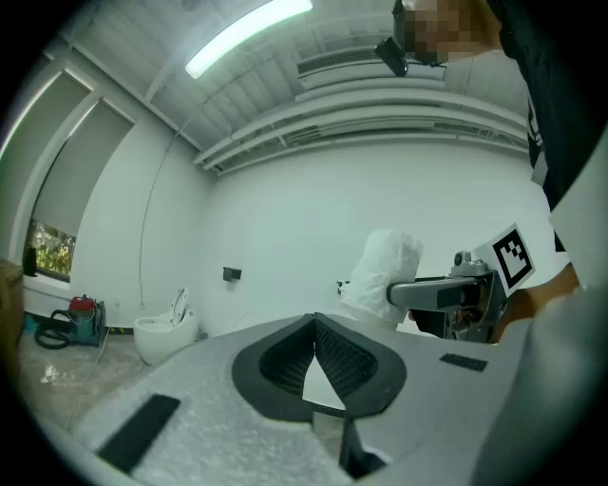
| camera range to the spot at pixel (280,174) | 1580 mm |
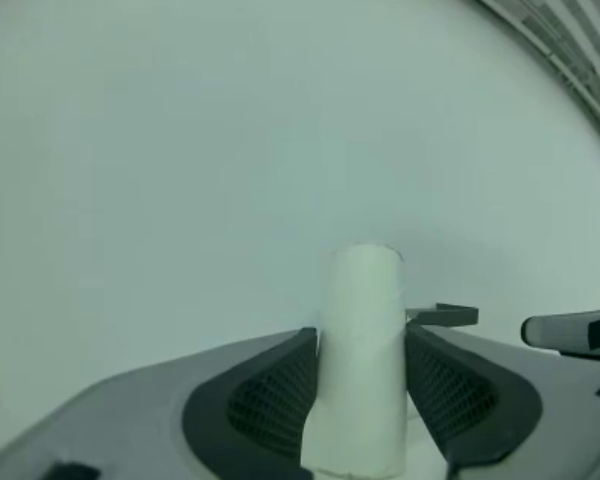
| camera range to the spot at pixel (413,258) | 334 mm |
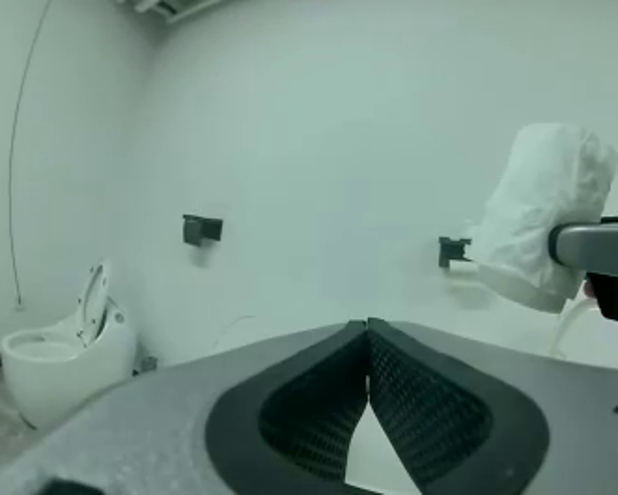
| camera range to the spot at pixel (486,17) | 737 mm |
